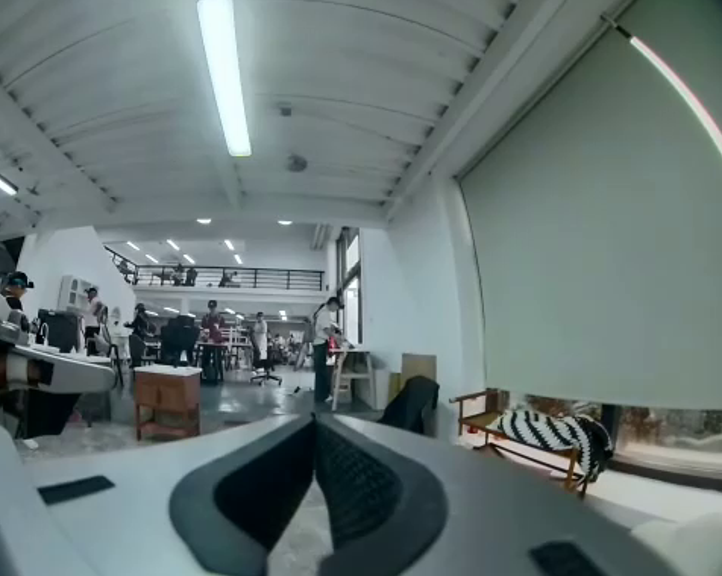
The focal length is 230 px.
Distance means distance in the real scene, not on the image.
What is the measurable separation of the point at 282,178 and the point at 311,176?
327 mm

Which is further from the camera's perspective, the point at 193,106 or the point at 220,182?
the point at 220,182

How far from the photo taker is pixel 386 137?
194.5cm

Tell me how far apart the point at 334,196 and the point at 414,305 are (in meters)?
1.655

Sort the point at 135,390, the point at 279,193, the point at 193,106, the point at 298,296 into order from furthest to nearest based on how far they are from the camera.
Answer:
the point at 298,296 → the point at 279,193 → the point at 135,390 → the point at 193,106

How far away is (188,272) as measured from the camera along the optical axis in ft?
13.924

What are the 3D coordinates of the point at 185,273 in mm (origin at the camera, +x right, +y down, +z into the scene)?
(-3986, -390, 4293)

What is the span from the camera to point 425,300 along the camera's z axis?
7.223ft

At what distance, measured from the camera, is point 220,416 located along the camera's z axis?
1968 mm

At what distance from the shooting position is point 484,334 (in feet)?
5.646

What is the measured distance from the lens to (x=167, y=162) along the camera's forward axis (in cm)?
171.0

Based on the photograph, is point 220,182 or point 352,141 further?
point 220,182

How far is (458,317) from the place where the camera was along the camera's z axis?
1724mm

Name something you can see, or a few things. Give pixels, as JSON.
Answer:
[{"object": "cushion", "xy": [555, 434]}]

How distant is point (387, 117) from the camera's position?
5.660ft

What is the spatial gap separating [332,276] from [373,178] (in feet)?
9.523

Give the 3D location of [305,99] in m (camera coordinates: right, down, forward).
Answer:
(-0.370, -1.483, 1.473)

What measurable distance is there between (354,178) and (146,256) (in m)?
5.319
